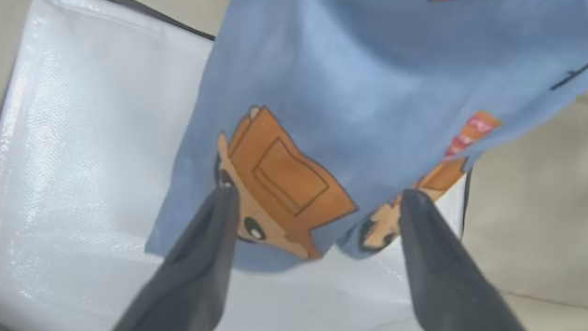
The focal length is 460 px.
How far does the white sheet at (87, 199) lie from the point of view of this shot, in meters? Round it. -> about 0.25 meters
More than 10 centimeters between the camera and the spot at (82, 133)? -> yes
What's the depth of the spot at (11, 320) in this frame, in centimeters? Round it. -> about 22 centimeters
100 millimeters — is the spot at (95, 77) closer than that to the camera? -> no
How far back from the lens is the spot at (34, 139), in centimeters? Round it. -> about 24 centimeters
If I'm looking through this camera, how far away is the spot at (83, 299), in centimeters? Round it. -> about 23 centimeters
